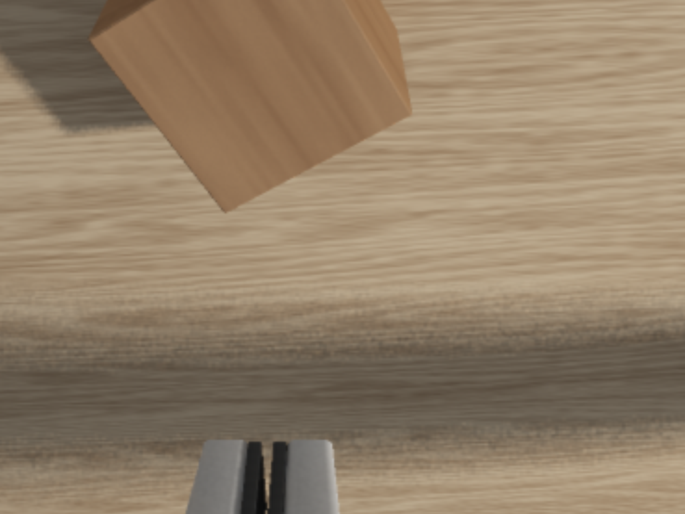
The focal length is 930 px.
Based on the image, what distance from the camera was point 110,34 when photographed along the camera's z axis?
0.207 m

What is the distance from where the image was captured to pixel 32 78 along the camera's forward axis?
26.9 cm

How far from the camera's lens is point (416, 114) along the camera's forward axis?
0.279m

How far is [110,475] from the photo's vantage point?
0.366 meters

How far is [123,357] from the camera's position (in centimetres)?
33.0

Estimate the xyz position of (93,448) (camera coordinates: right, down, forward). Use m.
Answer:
(-0.096, 0.074, 0.357)

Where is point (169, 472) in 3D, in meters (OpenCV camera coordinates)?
(-0.068, 0.085, 0.365)

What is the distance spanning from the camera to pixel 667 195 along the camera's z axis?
0.297m

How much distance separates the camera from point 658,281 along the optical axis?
1.039 feet

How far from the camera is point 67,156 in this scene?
11.18 inches

